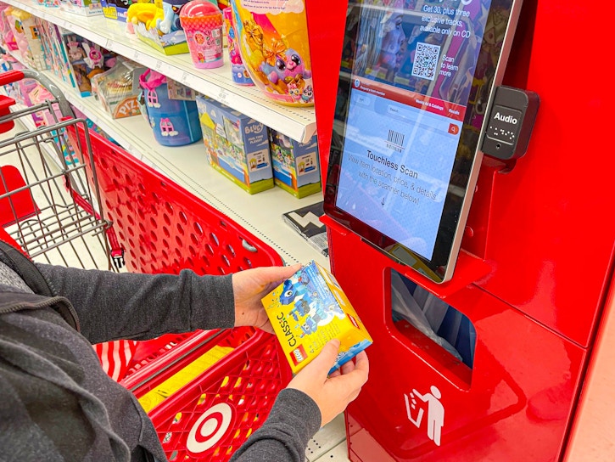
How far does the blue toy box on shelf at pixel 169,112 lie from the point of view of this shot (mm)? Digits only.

1986

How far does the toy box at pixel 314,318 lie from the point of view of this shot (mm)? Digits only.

1000

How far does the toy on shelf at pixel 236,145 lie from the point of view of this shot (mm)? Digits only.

1695

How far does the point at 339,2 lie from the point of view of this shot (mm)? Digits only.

900

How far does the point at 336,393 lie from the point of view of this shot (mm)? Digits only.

982

